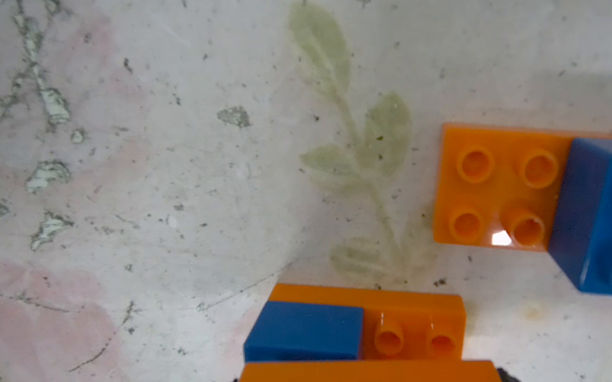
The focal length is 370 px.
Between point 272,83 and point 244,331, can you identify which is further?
point 244,331

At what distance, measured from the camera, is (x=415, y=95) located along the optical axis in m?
0.101

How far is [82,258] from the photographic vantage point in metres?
0.145

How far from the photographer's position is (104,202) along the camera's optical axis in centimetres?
13.6

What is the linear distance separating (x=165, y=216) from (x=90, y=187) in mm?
26

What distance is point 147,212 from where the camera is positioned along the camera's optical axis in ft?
0.437

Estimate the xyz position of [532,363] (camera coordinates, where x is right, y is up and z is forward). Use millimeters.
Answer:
(79, -56, 117)

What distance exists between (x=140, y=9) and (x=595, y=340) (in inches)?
6.75

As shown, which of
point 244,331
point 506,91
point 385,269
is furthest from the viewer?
point 244,331

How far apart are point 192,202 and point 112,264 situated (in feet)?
0.133

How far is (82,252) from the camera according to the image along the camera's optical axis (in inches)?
5.70

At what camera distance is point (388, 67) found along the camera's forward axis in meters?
0.101

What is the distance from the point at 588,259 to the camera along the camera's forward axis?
0.075 metres

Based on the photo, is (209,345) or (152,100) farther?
(209,345)

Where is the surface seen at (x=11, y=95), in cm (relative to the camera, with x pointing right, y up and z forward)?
(-9.0, 2.8, 13.1)

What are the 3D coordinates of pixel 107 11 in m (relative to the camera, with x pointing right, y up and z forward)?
(-0.055, 0.048, 0.116)

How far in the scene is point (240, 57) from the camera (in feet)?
0.361

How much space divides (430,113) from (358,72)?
0.023m

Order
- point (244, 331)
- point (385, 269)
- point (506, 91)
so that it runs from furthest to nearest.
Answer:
1. point (244, 331)
2. point (385, 269)
3. point (506, 91)

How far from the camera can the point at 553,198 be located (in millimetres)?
89

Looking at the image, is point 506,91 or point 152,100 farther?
point 152,100

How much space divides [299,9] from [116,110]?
0.213ft

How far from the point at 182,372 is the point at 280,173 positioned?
8.8 centimetres
